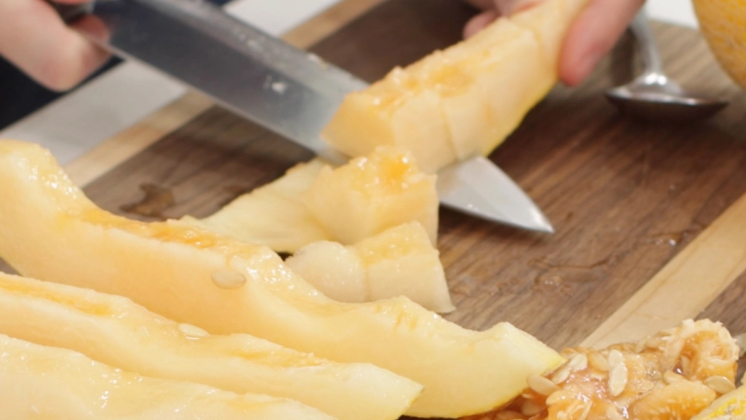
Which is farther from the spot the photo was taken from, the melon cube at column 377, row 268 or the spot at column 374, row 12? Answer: the spot at column 374, row 12
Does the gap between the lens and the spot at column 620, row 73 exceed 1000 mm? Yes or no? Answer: no
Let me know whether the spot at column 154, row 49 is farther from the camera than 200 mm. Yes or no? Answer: yes
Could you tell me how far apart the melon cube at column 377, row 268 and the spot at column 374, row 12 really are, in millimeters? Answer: about 188 mm
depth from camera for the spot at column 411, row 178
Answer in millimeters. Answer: about 423 mm
